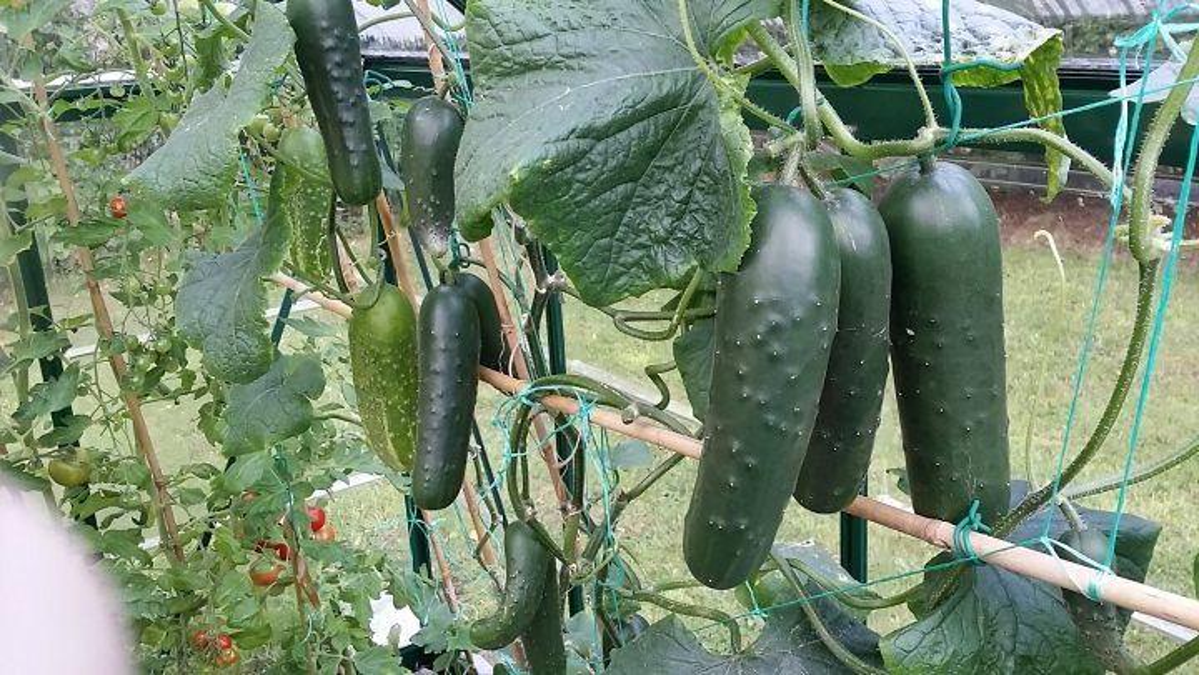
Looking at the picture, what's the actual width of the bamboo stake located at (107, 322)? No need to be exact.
Roughly 13mm

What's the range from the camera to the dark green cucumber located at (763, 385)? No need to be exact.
Roughly 784mm

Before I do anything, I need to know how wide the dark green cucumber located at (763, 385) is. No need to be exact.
Roughly 52mm

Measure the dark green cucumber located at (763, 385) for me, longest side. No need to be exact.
Roughly 198mm

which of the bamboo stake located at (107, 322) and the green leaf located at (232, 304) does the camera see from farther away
The bamboo stake

